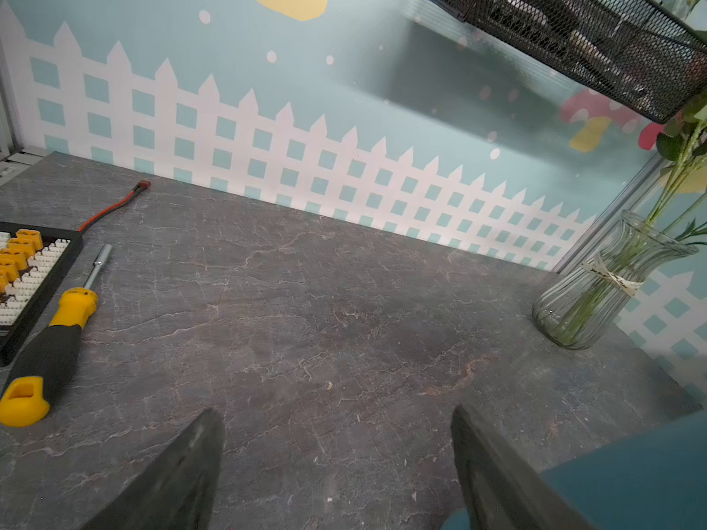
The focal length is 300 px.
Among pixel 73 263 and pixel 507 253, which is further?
pixel 507 253

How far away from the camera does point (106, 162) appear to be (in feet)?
1.514

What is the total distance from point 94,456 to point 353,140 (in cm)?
51.2

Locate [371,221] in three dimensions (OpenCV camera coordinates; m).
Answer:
(0.038, -0.092, 0.649)

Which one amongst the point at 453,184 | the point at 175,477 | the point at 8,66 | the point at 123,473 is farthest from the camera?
the point at 453,184

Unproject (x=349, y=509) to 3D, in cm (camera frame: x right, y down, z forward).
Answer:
(-0.4, 17.7, 23.4)

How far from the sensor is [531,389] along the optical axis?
0.428 meters

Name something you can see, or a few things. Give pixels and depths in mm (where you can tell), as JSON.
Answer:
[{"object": "glass vase", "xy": [587, 298]}, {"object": "yellow screwdriver", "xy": [50, 349], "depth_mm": 203}]

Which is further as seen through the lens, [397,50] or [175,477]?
[397,50]

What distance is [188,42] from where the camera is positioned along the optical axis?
0.400 meters

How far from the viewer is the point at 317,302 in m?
0.388

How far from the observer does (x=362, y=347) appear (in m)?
0.361

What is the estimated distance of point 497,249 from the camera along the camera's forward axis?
788 millimetres

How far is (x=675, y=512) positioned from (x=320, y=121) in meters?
0.532

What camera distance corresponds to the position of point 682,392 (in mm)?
589

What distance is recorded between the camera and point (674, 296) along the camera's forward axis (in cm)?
67.8

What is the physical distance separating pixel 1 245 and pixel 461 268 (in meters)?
0.662

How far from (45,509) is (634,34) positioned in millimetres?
686
